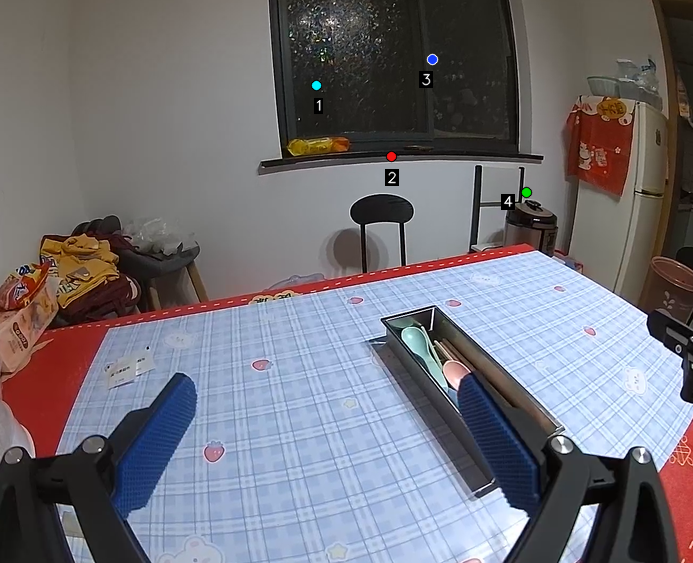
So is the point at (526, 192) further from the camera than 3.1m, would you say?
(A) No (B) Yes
A

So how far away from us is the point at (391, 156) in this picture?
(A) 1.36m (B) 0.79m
A

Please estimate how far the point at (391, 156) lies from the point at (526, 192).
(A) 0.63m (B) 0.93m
B

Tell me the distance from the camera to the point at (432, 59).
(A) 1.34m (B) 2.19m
A

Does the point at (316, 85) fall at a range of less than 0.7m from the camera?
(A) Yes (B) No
B

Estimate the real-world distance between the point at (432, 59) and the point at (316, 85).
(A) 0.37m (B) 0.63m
B

